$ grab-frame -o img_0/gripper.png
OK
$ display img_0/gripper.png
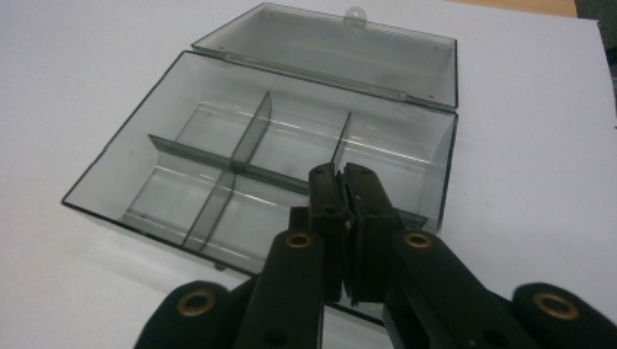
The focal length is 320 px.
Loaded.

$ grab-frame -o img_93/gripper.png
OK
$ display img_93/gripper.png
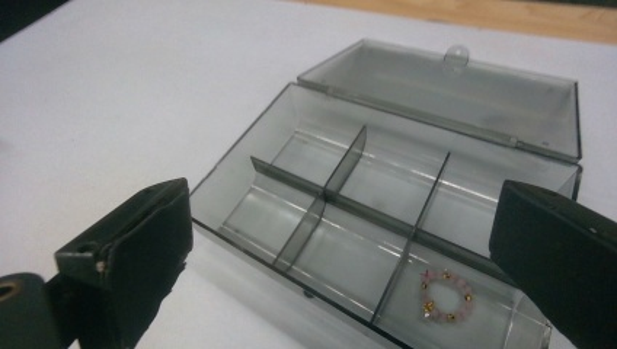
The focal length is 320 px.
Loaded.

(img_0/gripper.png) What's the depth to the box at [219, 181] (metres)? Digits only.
0.18

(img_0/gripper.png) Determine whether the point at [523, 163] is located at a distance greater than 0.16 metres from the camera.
Yes

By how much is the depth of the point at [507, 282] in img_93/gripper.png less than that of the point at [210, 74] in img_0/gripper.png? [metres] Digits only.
0.06

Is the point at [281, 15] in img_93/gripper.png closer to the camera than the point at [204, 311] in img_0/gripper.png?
No

